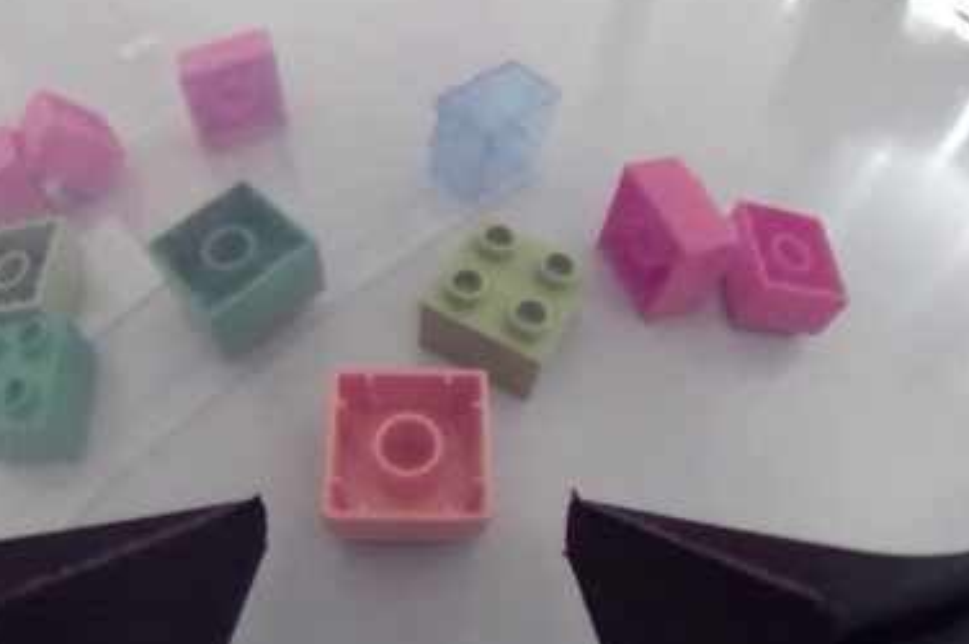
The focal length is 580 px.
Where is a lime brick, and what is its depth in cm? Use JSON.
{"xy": [503, 305], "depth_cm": 13.0}
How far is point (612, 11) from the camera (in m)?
0.240
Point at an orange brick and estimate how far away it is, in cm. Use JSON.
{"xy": [405, 446], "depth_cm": 11.6}
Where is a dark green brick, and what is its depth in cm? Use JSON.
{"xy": [235, 261], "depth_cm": 13.5}
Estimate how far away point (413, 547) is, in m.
0.123
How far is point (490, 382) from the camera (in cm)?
14.1
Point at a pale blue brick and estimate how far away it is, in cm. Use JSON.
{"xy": [496, 122], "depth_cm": 14.6}
